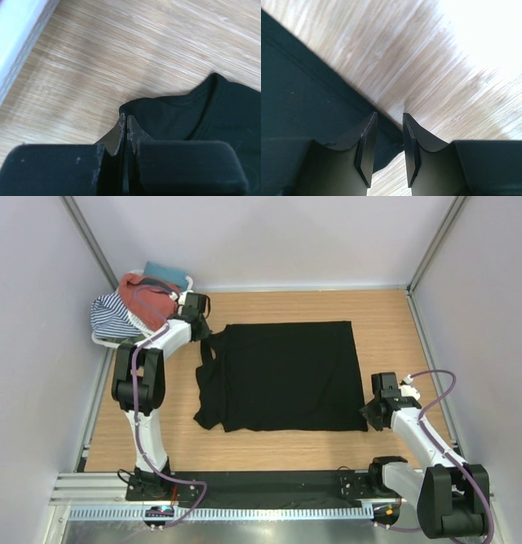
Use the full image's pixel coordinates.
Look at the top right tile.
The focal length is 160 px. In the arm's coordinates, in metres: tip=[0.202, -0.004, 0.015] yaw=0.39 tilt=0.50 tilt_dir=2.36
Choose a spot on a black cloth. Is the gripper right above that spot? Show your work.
Black cloth: at (298, 90)
Where the gripper would land: (390, 113)
Error right in the picture ≈ -0.096 m
Error up in the picture ≈ 0.017 m
Picture right, in the arm's axes = (cos(yaw), sin(yaw)) = (cos(0.39), sin(0.39)) = (0.925, 0.380)
Picture up, in the arm's axes = (-sin(yaw), cos(yaw)) = (-0.380, 0.925)
Move = error right × picture right + error up × picture up = -0.096 × (0.925, 0.380) + 0.017 × (-0.380, 0.925) = (-0.095, -0.021) m
Target = tip + move = (0.202, -0.004) + (-0.095, -0.021) = (0.107, -0.025) m
Distance to move = √((-0.095)² + (-0.021)²) = 0.097 m
Lined up (within 0.02 m)? 0.097 ≥ 0.02, so no
